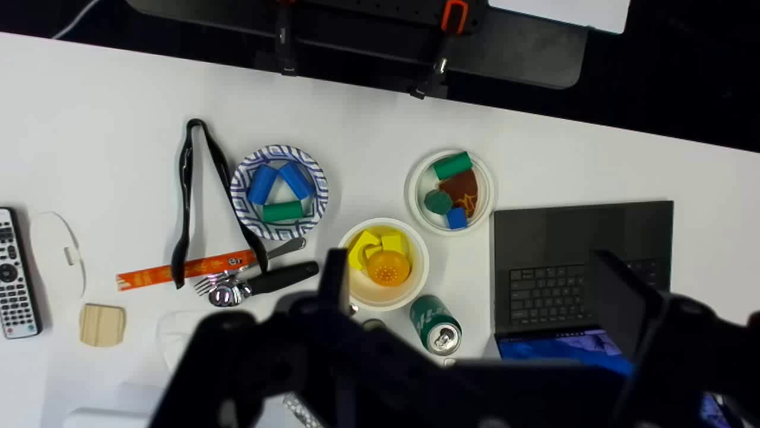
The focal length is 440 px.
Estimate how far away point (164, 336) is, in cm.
72.4
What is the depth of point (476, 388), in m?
0.080
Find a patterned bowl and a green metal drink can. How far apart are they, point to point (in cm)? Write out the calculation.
Patterned bowl: at (281, 230), depth ~ 69.7 cm
Green metal drink can: at (436, 326), depth ~ 67.0 cm
Difference across the image ~ 28.5 cm
Depth difference = 69.7 - 67.0 = 2.7 cm
Distance = sqrt(difference across the image**2 + depth difference**2) = sqrt(28.5**2 + 2.7**2) = 28.6 cm
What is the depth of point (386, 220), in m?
0.705
